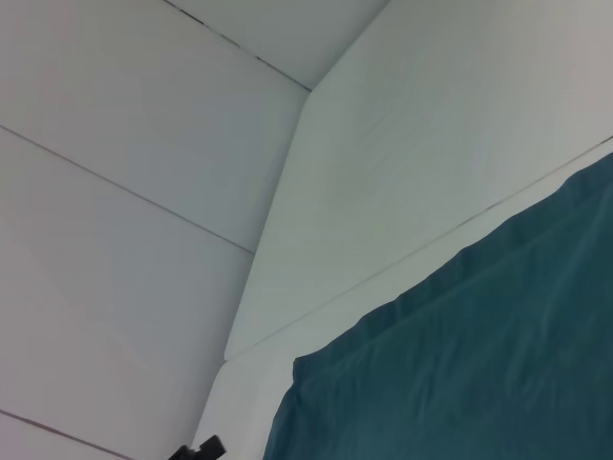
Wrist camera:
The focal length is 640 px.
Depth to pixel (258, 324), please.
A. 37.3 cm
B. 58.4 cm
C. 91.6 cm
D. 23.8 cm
C
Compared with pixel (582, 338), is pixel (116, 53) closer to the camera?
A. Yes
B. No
B
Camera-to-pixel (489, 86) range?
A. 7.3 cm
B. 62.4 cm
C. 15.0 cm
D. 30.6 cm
B
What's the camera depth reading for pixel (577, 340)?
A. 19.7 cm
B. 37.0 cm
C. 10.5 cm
B
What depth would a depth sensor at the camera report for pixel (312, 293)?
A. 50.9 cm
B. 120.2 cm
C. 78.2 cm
C
